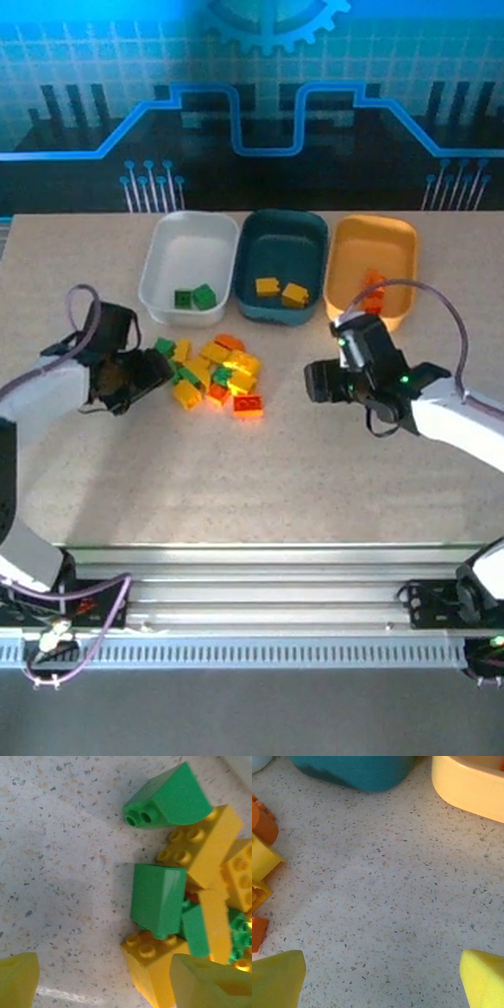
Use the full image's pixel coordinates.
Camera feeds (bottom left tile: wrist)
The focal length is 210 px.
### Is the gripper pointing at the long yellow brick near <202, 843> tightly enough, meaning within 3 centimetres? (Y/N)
N

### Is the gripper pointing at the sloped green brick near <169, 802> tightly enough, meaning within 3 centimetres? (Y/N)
N

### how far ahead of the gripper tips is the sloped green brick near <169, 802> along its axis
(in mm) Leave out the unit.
47

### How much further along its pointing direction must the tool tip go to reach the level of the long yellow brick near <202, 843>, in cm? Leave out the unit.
5

